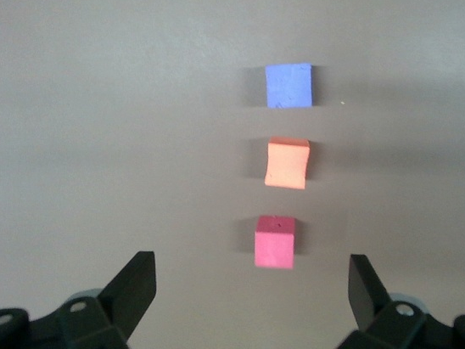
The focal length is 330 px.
> Before I do anything, I need to know how wide the purple-blue cube at pixel column 288, row 87 is.
roughly 2.4 in
> How far does the camera sit from the pinkish-red cube at pixel column 275, row 241?
roughly 20.0 in
> How far do you reckon the orange block at pixel column 287, row 163 is from the pinkish-red cube at pixel column 275, row 241?
roughly 5.0 in
